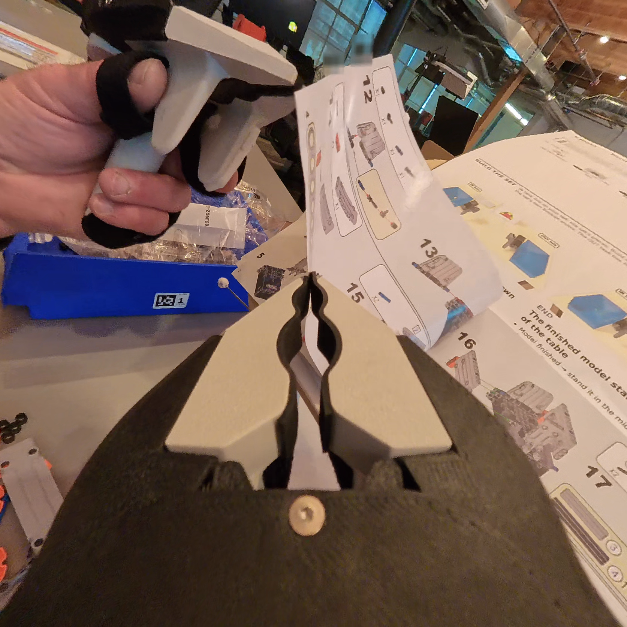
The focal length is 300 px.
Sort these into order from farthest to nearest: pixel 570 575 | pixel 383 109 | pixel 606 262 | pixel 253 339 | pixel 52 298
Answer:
pixel 52 298 → pixel 606 262 → pixel 383 109 → pixel 253 339 → pixel 570 575

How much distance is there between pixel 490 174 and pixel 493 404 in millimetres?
201

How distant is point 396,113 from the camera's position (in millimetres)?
168

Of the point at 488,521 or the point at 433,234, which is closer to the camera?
the point at 488,521

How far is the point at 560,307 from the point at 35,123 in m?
0.333

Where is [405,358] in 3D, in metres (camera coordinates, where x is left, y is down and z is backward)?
(-0.026, 0.013, -0.087)

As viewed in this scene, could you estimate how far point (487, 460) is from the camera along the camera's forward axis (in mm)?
63

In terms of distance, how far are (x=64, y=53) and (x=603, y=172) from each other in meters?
1.208

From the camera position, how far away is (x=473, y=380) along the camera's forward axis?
0.197 metres

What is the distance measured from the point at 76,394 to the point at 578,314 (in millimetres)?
426

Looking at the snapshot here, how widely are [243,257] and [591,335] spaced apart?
0.895ft

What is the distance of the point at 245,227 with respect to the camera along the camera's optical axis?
0.439m

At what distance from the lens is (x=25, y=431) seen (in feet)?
0.845

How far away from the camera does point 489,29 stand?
4728 mm

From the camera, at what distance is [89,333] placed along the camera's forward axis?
1.114 feet

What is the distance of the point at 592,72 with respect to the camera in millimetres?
4900

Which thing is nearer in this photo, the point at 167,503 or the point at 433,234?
the point at 167,503

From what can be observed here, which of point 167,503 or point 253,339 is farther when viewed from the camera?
point 253,339

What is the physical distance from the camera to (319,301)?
0.122 metres

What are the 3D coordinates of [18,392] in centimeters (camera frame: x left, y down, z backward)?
(26.9, 7.2, -27.3)

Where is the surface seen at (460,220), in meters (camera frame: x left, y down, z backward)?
(-0.093, -0.059, -0.191)

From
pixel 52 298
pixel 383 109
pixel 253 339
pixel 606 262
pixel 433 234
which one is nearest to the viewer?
pixel 253 339

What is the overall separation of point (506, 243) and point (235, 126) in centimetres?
21.0
